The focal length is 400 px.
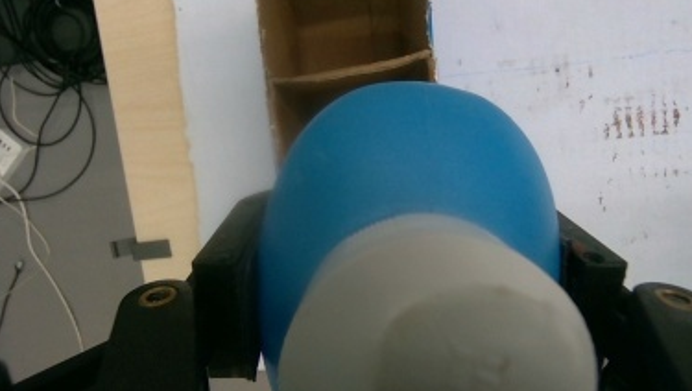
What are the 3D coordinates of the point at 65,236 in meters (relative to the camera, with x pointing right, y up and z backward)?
(-0.797, -0.118, -1.138)

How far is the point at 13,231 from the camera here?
3.754 feet

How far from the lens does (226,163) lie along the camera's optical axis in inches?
16.48

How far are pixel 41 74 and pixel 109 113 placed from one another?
0.644 ft

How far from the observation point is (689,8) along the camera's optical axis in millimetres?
369

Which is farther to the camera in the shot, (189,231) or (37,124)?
(37,124)

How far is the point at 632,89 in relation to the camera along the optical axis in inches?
15.05

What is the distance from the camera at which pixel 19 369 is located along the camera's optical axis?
4.011 ft

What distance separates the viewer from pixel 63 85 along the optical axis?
105.4 centimetres

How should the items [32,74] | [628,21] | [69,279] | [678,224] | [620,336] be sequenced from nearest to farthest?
[620,336]
[628,21]
[678,224]
[32,74]
[69,279]

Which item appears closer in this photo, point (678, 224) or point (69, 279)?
point (678, 224)

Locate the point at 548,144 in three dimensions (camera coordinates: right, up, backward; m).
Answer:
(0.202, 0.050, -0.395)

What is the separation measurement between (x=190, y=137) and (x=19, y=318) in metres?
1.20

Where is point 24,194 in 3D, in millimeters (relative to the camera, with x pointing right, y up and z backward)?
(-901, 2, -1122)

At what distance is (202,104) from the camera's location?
410 mm

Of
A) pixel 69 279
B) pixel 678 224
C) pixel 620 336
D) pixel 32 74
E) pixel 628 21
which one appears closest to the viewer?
pixel 620 336

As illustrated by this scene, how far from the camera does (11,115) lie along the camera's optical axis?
108.4 cm

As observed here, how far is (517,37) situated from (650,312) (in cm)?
37.8

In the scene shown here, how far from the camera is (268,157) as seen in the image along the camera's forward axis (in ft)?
1.36

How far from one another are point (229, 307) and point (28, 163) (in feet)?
4.41

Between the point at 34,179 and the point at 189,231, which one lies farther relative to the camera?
the point at 34,179

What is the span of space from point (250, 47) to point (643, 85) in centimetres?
38.6

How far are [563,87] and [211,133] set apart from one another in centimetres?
35.5
